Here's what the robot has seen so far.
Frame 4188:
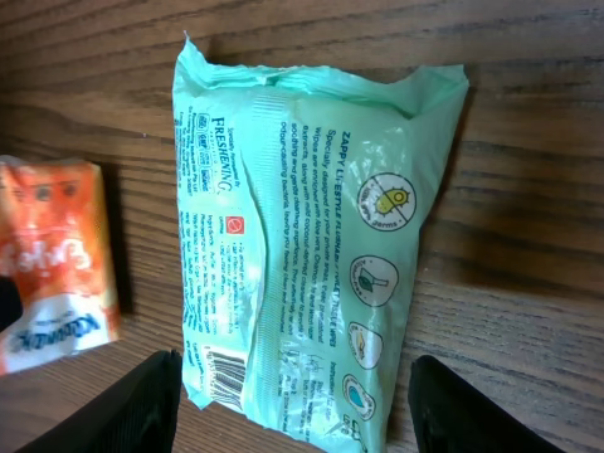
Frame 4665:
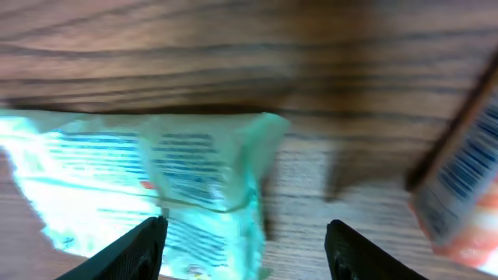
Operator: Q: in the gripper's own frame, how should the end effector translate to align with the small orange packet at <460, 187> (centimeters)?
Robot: 6.1 centimetres right and 2.9 centimetres up
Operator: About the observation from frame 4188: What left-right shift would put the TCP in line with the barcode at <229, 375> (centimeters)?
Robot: 2.3 centimetres left
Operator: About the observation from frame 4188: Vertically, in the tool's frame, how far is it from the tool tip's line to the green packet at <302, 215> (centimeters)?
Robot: 3.1 centimetres up
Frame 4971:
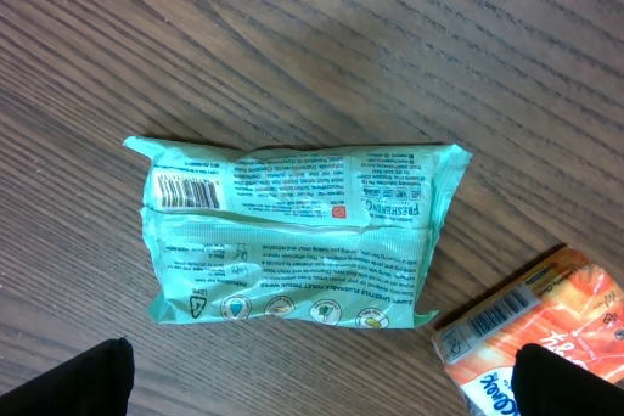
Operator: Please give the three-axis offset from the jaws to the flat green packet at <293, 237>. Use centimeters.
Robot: 1.3 centimetres left, 0.1 centimetres up and 6.3 centimetres forward
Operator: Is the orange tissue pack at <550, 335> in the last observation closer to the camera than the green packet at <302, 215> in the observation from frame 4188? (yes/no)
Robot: no
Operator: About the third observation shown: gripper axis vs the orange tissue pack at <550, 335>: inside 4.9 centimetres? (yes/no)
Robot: no
